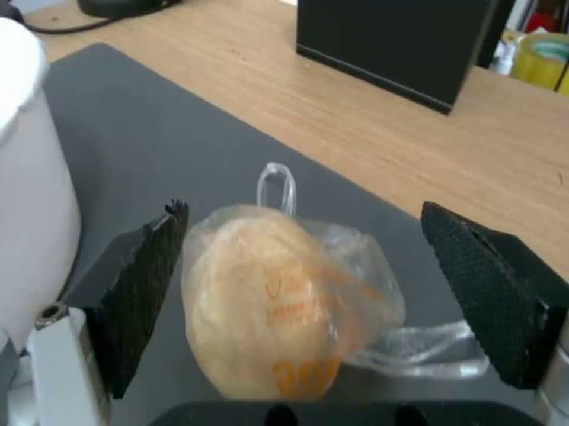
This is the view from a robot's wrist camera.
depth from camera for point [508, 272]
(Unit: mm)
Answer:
82 millimetres
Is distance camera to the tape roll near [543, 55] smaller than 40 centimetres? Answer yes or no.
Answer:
no
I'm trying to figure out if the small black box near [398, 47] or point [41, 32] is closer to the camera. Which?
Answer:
the small black box near [398, 47]
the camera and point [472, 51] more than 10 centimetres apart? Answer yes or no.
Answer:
yes
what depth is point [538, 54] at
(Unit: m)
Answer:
0.538 metres
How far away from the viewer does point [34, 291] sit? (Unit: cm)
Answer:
16.3 centimetres
